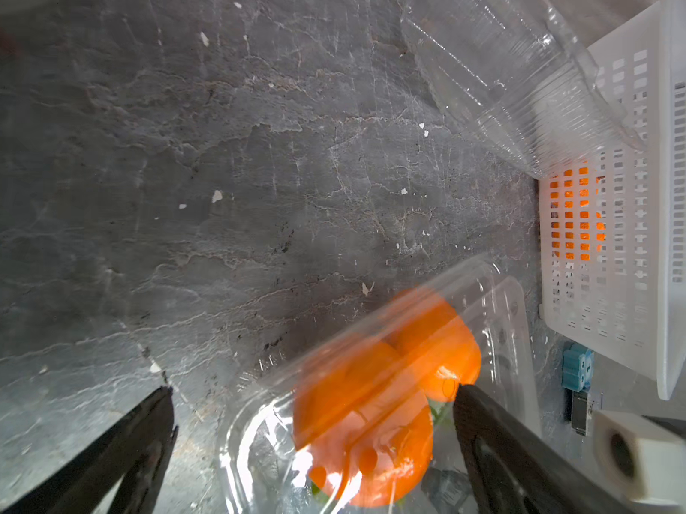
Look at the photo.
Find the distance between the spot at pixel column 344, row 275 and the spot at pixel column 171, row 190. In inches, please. About 4.3 in.
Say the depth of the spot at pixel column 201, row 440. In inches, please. 5.4 in, roughly.
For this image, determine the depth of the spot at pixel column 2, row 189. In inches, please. That's 3.5 in.
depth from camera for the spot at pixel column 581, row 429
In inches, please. About 17.6 in from the camera.
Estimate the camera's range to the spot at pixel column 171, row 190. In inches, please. Depth: 4.8 in.
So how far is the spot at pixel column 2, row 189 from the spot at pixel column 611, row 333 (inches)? Around 18.0 in, point to point.
